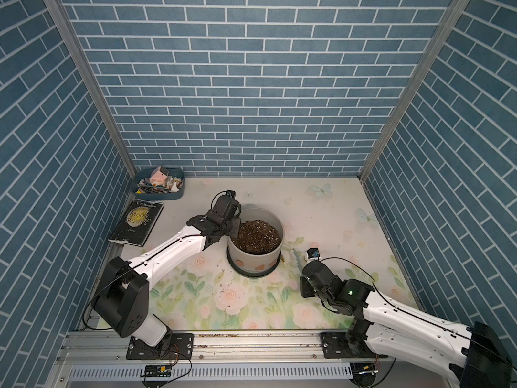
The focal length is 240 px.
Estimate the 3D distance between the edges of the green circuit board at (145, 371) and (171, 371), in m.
0.082
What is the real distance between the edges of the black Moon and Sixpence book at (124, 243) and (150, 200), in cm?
21.9
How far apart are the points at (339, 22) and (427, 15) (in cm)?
27.3
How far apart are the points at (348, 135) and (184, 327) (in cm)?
102.5
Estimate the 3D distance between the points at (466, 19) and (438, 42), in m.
0.078
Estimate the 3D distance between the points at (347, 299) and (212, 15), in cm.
89.6
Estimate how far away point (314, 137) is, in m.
1.089
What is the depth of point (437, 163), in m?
0.801
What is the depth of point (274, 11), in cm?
72.7
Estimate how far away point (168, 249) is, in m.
0.516
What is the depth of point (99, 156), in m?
0.961
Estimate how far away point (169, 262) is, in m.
0.504
